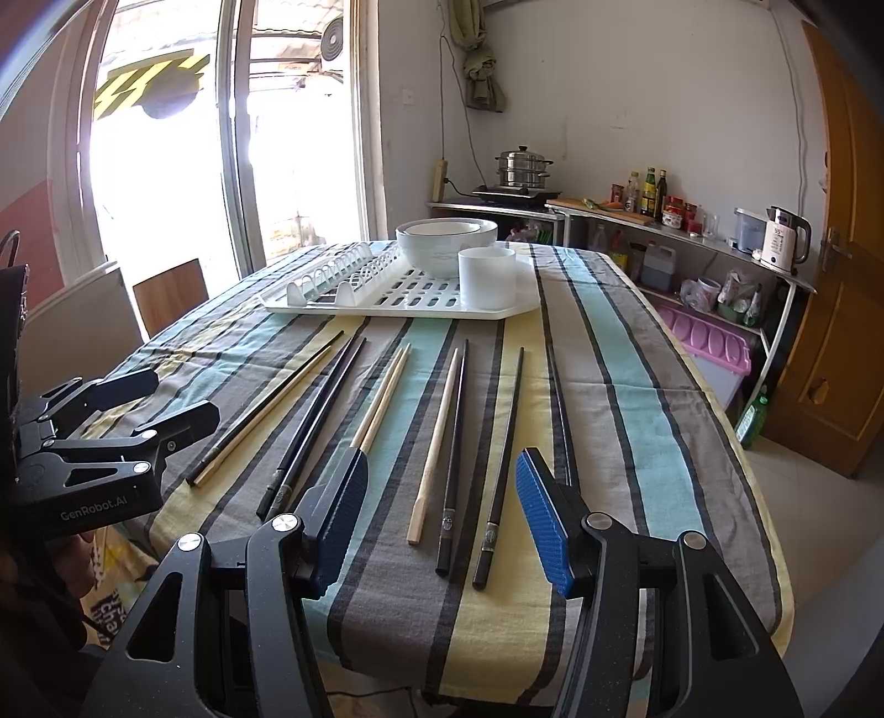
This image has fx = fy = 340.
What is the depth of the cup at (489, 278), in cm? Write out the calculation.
Real span ≈ 6.4 cm
Endpoints: (459, 280), (515, 277)
Apparent span = √((515 − 459)² + (280 − 277)²) = 56 px
Distance = focal length × real span / apparent span = 340 × 6.4 / 56 = 38.9 cm
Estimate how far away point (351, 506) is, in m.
0.095
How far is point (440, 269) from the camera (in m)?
0.473
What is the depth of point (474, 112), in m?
1.553
